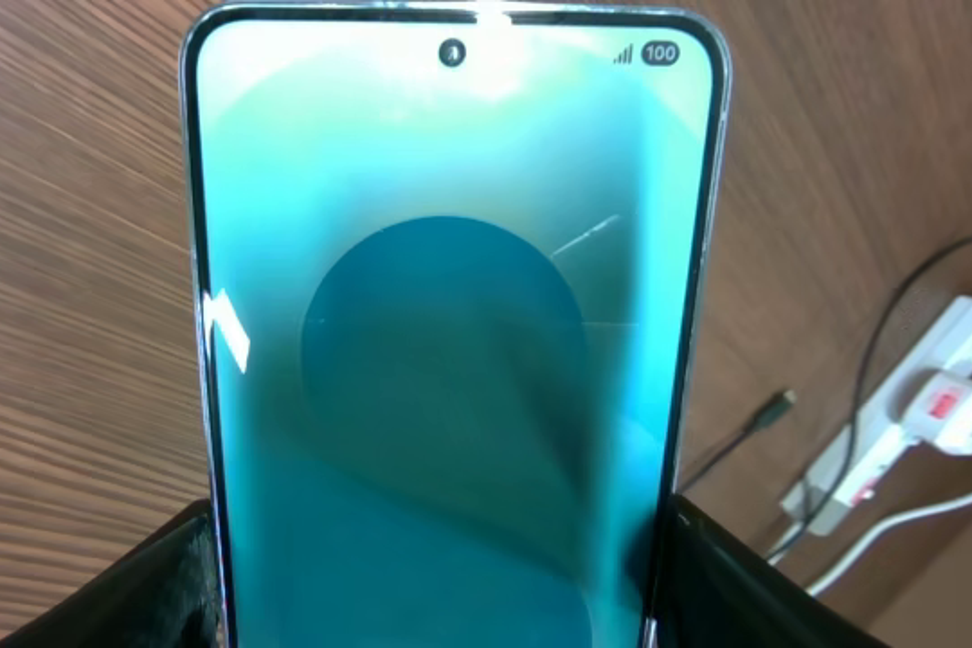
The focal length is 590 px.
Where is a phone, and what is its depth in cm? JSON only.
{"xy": [456, 153], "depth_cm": 7.6}
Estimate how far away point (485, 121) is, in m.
0.075
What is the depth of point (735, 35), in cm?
23.9
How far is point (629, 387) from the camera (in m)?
0.084
